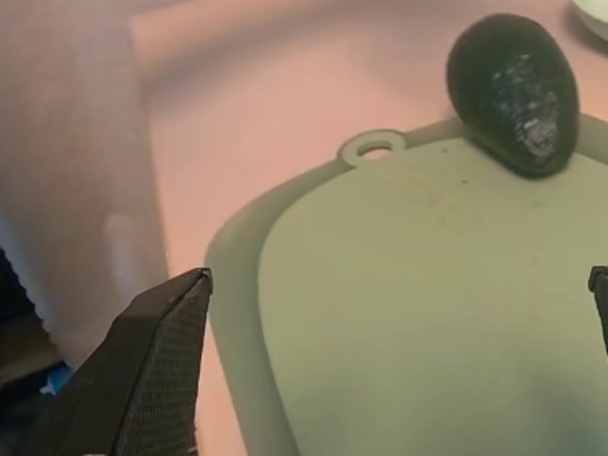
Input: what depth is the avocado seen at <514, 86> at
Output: About 30.3 cm.
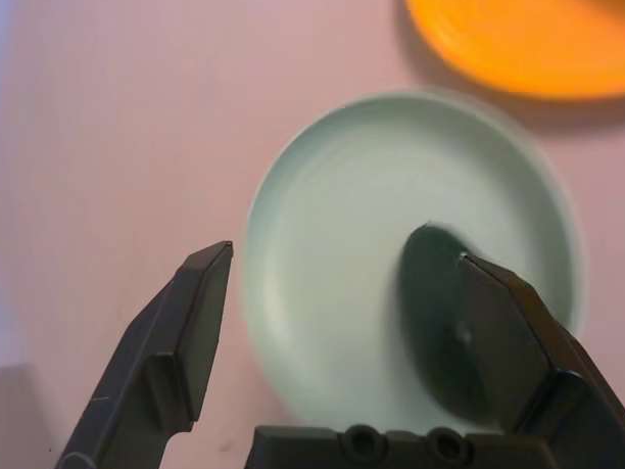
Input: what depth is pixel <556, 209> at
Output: About 18.2 cm.
